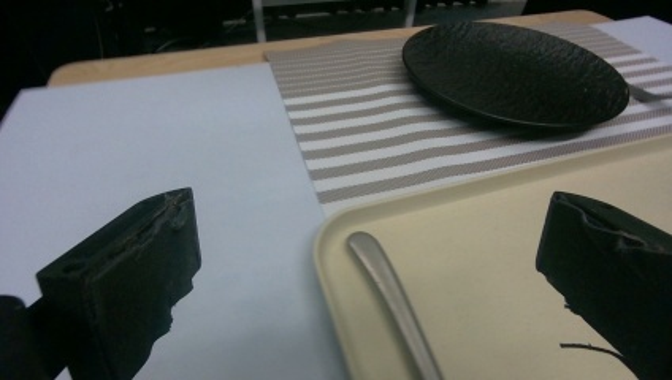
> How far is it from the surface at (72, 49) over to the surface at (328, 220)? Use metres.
1.321 m
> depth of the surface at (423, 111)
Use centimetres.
31.4 cm
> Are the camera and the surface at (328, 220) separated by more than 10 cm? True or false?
true
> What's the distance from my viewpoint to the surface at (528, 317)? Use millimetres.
180 mm
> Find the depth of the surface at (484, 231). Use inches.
8.5 in
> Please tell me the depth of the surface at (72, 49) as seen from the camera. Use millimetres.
1101 mm
